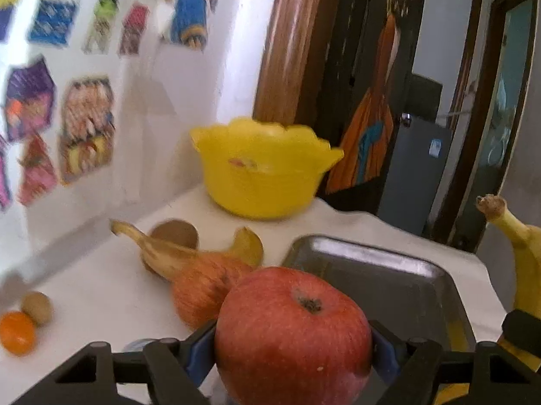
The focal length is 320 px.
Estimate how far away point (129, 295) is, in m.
0.26
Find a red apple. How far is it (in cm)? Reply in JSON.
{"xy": [291, 342], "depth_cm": 10.6}
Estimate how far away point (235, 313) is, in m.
0.12
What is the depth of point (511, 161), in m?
1.27
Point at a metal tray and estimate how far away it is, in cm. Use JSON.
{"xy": [403, 292], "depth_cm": 34.7}
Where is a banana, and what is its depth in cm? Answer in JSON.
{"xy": [540, 270], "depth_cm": 13.3}
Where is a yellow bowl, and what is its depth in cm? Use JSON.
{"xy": [267, 187], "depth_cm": 39.0}
